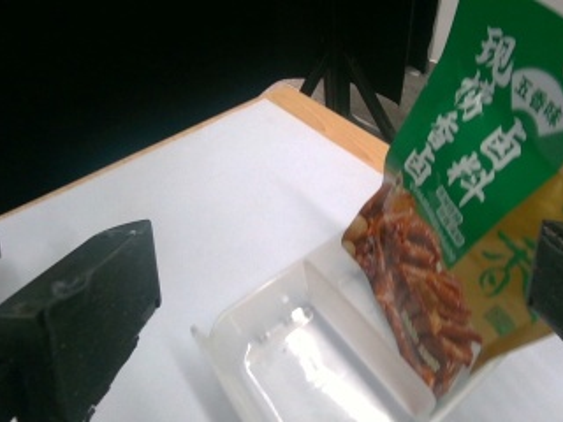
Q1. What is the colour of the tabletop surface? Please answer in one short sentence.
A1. The tabletop surface is white.

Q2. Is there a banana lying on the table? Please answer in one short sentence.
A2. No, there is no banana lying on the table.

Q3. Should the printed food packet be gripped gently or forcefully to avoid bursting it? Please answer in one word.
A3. Gently

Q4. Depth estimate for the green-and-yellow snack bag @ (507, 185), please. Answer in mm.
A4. Around 184 mm.

